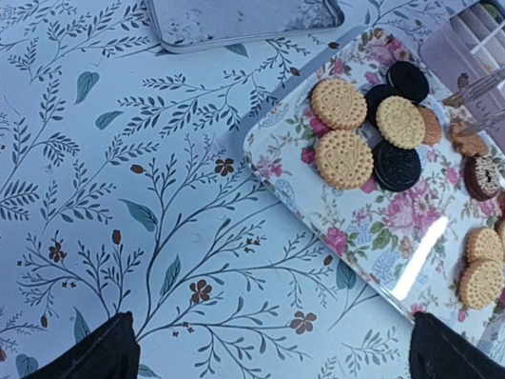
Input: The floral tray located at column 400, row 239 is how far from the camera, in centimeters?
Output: ~25 cm
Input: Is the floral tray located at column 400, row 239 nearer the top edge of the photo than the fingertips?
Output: yes
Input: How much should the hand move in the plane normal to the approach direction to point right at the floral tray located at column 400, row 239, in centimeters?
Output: right 10 cm; down 7 cm
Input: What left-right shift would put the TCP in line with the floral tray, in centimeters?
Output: right 10 cm
